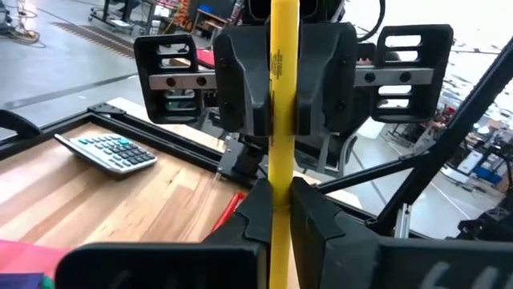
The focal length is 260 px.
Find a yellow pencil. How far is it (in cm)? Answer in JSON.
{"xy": [282, 160], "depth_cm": 10.6}
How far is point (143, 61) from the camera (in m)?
0.172
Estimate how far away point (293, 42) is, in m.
0.101
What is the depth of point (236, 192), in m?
0.560
